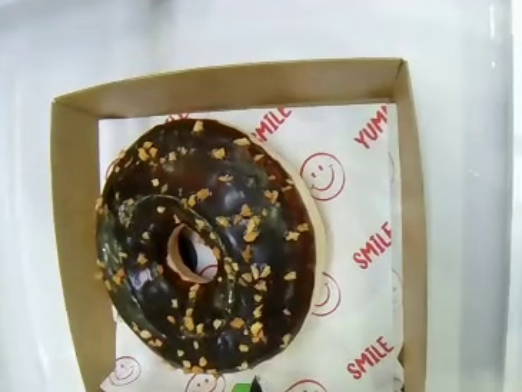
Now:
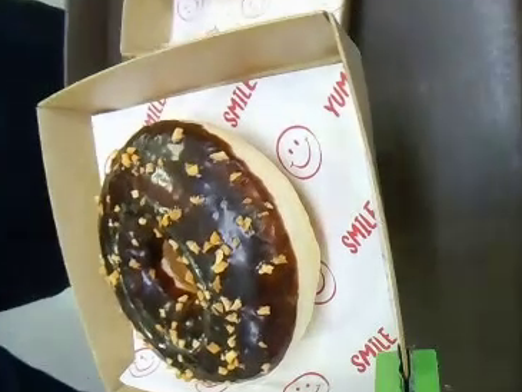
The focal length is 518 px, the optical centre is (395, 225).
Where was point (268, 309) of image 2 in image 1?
moved
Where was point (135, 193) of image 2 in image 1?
moved
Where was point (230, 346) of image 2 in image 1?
moved
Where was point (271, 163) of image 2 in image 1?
moved
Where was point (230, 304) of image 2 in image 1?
moved
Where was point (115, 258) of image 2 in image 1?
moved
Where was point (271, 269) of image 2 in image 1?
moved
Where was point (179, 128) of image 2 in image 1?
moved
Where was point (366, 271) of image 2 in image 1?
moved
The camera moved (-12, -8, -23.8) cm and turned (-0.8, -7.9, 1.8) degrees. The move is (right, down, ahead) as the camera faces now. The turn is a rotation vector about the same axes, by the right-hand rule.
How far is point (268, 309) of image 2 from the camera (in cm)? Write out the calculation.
In image 1: it moved, so can't triangulate
Depth by eye ≈ 15.5 cm
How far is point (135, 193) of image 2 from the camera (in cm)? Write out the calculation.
In image 1: it moved, so can't triangulate
Depth by eye ≈ 15.7 cm
